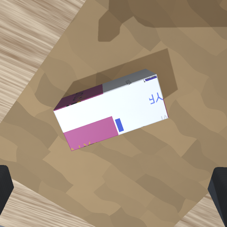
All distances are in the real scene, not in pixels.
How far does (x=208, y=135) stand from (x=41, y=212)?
0.831ft

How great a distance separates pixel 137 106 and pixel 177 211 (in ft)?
0.650

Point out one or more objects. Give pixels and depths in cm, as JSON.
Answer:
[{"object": "box", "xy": [111, 109], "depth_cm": 21.4}]

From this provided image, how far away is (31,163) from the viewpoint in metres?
0.285

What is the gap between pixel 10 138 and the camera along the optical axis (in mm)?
273

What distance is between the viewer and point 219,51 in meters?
0.257

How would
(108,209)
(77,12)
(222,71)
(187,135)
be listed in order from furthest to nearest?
1. (108,209)
2. (187,135)
3. (222,71)
4. (77,12)

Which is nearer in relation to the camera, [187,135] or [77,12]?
[77,12]

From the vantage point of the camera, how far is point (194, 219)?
0.331m

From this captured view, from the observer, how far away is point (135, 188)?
306 mm

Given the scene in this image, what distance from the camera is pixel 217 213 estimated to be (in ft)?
1.084

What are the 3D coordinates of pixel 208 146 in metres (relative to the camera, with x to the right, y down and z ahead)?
(0.127, 0.044, 0.294)

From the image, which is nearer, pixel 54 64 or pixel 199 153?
pixel 54 64

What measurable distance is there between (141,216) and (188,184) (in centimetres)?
8.4

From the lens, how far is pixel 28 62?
0.249m

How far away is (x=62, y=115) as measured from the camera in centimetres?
21.3

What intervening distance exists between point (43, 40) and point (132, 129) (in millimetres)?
139

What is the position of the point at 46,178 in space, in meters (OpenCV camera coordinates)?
(-0.089, 0.086, 0.292)
